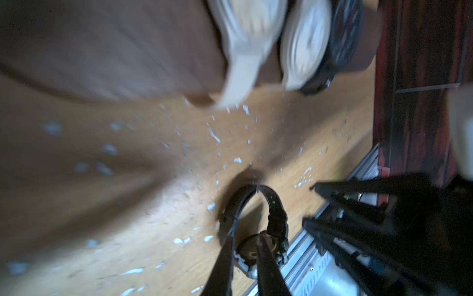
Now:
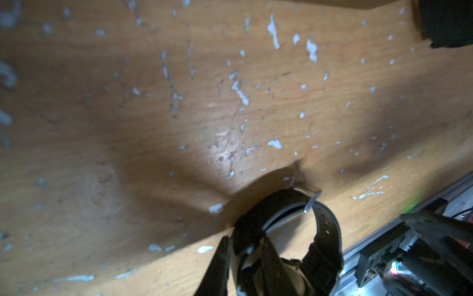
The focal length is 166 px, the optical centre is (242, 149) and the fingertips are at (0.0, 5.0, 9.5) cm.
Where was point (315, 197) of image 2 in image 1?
[259, 182]
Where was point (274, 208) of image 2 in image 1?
[240, 197]
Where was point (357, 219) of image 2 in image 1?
[302, 201]
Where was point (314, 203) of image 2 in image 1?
[260, 186]
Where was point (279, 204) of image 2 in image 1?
[242, 194]
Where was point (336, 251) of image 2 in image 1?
[281, 210]
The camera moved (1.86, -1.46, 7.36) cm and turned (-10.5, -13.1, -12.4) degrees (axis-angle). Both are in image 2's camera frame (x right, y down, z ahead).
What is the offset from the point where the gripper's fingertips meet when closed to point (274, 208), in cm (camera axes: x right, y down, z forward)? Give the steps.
Same point in image 1: (240, 197)
Lens distortion: small
Corrected for the turn = (240, 197) rotated by (10.5, 13.1, 12.4) degrees = (271, 169)
Disparity in y = 169 - 208 = -39 px
Pixels from centre = 169 - 149 = 20 px
Depth = (focal length × move down - pixels from centre × move ahead) / disparity = (166 × (-1.46) - 20 × 7.36) / (-39) = (-242.36 - 147.2) / (-39) = -389.56 / (-39) = 10.0 cm
Right of the camera ≈ 2.0 cm
Down from the camera ≈ 3.3 cm
Offset = (right, down, depth) - fingertips = (2.0, 3.3, 10.0) - (0.0, 5.0, 9.5) = (2.0, -1.7, 0.5) cm
Between the fingers? maybe
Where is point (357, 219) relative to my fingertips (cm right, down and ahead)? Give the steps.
Same point in image 1: (302, 201)
Lens distortion: small
Corrected for the turn = (302, 201) rotated by (10.5, 13.1, 12.4) degrees = (334, 189)
Disparity in y = 189 - 219 = -30 px
Pixels from centre = 189 - 149 = 40 px
Depth = (focal length × move down - pixels from centre × move ahead) / disparity = (166 × (-1.46) - 40 × 7.36) / (-30) = (-242.36 - 294.4) / (-30) = -536.76 / (-30) = 17.9 cm
Right of the camera ≈ 12.4 cm
Down from the camera ≈ 7.1 cm
Offset = (right, down, depth) - fingertips = (12.4, 7.1, 17.9) - (0.0, 5.0, 9.5) = (12.4, 2.1, 8.4) cm
Between the fingers? no
